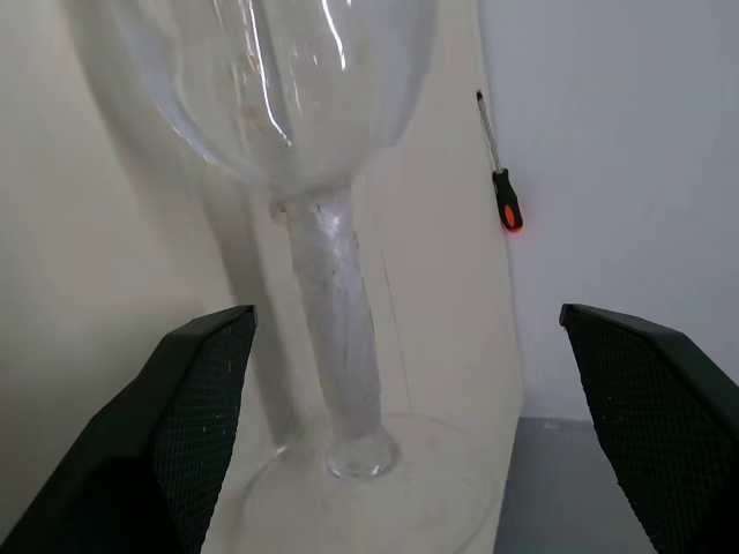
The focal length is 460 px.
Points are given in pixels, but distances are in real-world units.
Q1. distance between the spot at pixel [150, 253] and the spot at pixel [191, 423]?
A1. 0.056 m

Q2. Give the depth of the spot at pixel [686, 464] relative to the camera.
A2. 0.065 m

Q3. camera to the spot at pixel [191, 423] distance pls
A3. 0.067 m

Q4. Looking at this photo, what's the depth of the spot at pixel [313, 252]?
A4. 0.122 m

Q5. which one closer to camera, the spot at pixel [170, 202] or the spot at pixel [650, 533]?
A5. the spot at pixel [650, 533]

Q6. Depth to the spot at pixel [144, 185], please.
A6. 0.109 m

